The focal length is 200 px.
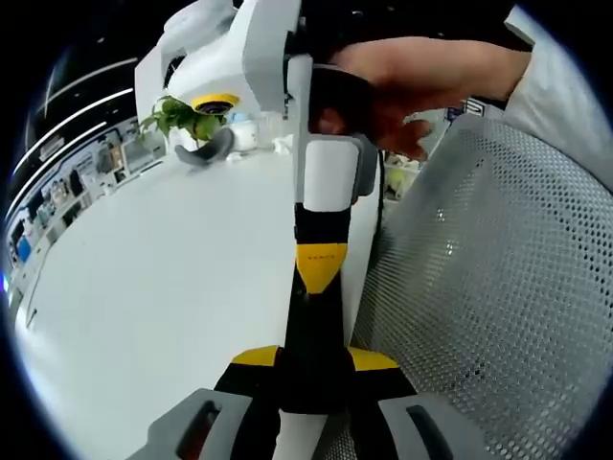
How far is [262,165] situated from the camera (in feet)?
1.353

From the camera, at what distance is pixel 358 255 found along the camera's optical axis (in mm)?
195

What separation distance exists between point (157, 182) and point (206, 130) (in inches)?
8.17

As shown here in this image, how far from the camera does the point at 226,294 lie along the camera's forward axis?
0.159 m

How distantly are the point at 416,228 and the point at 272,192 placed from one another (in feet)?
0.732

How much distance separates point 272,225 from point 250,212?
5.0 cm

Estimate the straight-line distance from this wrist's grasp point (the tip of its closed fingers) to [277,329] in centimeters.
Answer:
3.1

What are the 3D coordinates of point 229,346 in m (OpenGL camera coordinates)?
(-0.064, -0.071, -0.124)

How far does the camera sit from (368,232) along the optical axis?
0.222 m

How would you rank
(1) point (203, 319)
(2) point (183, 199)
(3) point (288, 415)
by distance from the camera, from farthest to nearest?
(2) point (183, 199), (1) point (203, 319), (3) point (288, 415)

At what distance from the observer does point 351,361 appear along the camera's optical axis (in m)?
0.086

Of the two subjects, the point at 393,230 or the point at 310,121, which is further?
the point at 393,230

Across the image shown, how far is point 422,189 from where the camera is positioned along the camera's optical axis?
0.163 metres

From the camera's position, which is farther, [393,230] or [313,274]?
[393,230]

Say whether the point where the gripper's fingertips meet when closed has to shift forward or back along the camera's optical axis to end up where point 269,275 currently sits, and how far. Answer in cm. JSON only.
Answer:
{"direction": "forward", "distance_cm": 5.2}

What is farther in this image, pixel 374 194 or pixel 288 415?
pixel 374 194

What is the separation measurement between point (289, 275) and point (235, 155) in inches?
16.91

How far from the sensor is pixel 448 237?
0.120m

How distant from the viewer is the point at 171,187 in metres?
0.375

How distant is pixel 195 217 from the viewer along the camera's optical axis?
0.851ft

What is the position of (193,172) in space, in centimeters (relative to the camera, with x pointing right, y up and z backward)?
(-32.3, 19.4, -43.1)

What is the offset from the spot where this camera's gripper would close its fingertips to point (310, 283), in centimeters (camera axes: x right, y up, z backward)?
(-0.1, 3.0, 0.9)

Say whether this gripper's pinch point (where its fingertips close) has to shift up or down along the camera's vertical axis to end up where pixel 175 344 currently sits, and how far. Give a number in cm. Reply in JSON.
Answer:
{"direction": "down", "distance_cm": 2.7}

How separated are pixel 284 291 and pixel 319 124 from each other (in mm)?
131

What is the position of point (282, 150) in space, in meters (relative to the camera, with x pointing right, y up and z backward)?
(-0.090, 0.243, -0.466)

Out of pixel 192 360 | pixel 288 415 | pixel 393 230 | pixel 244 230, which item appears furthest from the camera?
pixel 244 230

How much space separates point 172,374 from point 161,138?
3.138 m
